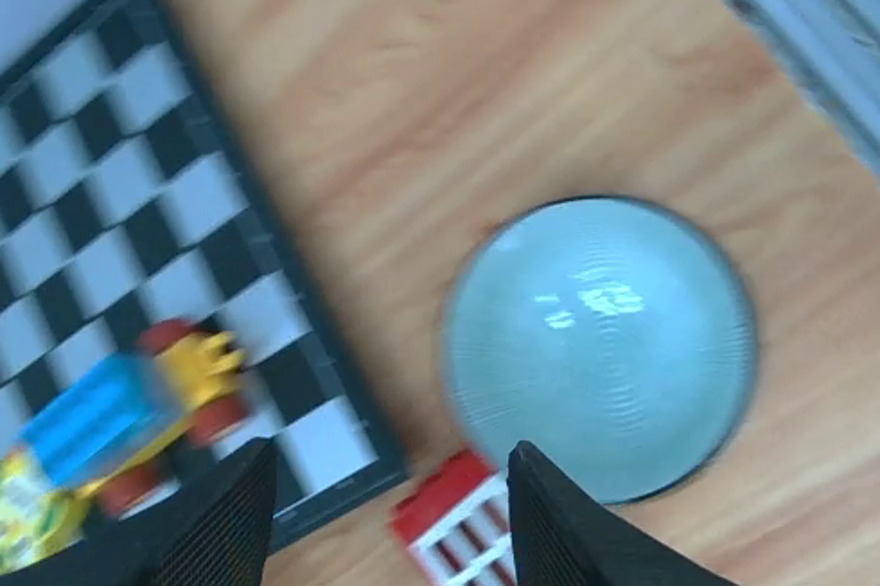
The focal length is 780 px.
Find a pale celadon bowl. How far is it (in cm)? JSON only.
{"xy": [600, 346], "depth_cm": 29.4}
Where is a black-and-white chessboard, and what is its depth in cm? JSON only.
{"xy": [26, 270], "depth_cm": 43.8}
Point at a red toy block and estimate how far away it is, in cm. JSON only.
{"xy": [466, 558], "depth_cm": 34.0}
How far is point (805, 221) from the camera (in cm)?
32.5
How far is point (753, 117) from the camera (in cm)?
33.3
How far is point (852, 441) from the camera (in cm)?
31.9
